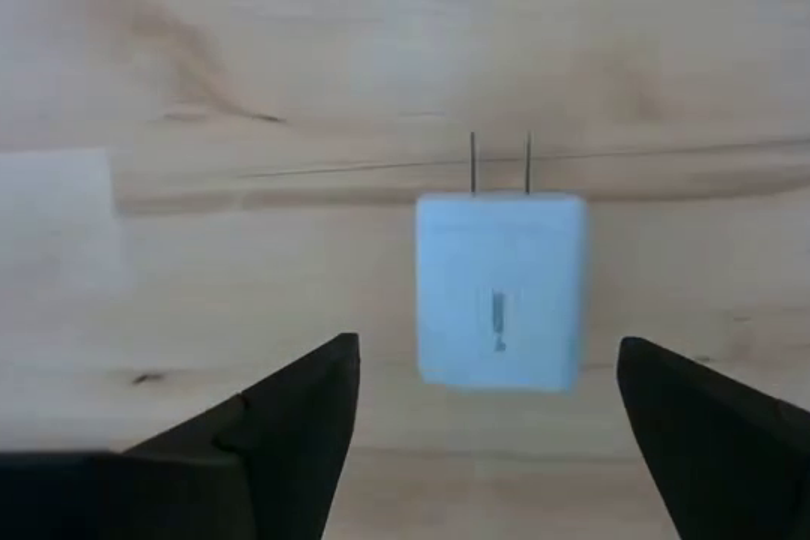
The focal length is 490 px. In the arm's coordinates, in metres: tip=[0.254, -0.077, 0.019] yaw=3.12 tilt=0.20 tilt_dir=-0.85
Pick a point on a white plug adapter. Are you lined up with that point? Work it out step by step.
White plug adapter: pixel (501, 290)
Where the gripper would land: (494, 346)
Offset right in the image ≈ 0.002 m
Offset up in the image ≈ 0.013 m
Image right, in the arm's axes = (cos(yaw), sin(yaw)) = (cos(3.12), sin(3.12)) = (-1.000, 0.022)
Image up, in the arm's axes = (-sin(yaw), cos(yaw)) = (-0.022, -1.000)
Move = offset right × image right + offset up × image up = 0.002 × (-1.000, 0.022) + 0.013 × (-0.022, -1.000) = (-0.002, -0.013) m
Goal = tip + move = (0.254, -0.077) + (-0.002, -0.013) = (0.252, -0.090) m
Length of the move = √((-0.002)² + (-0.013)²) = 0.013 m
Lined up (within 0.02 m)? 0.013 < 0.02, so yes
